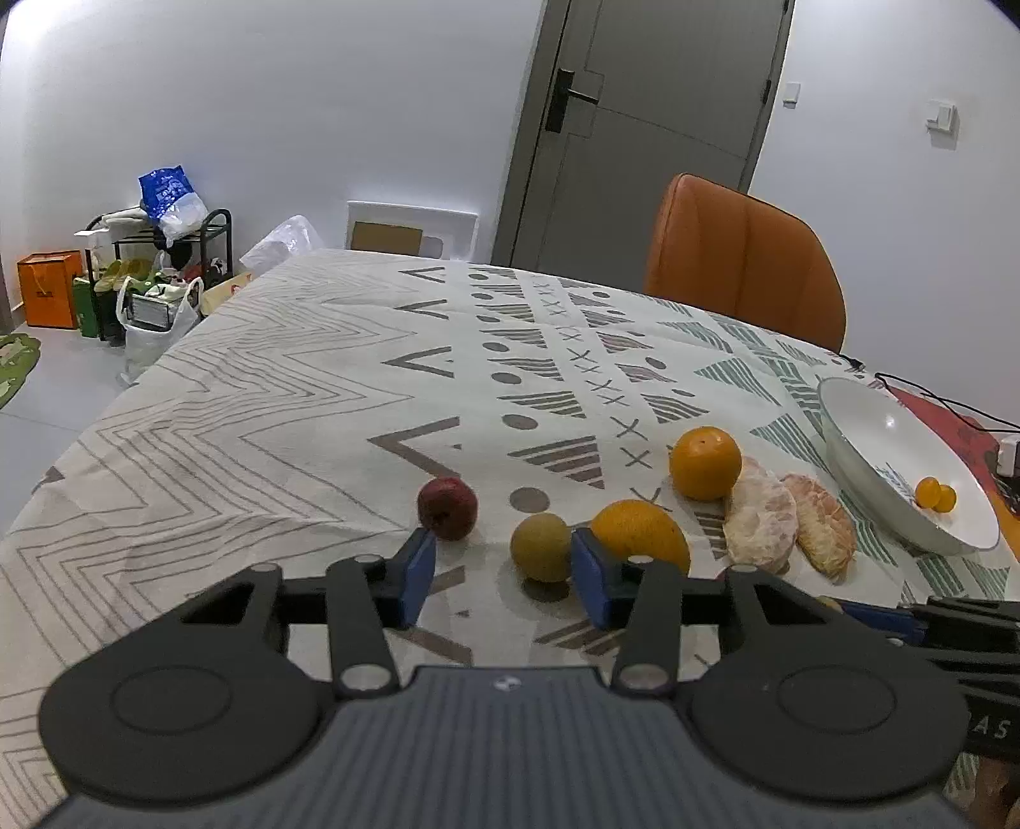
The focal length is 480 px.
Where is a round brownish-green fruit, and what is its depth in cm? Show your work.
Pixel: (540, 542)
Edge pixels: (539, 581), (540, 513)
Apparent span = √((540 - 539)² + (581 - 513)²) = 68 px
True span ≈ 2.6 cm
Depth = focal length × true span / apparent span = 480 × 2.6 / 68 = 18.4 cm
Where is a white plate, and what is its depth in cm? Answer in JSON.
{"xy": [880, 447], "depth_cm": 32.6}
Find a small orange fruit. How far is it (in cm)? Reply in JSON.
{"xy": [706, 462], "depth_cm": 22.1}
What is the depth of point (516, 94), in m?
1.28
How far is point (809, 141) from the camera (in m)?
1.11
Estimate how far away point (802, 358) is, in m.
0.47
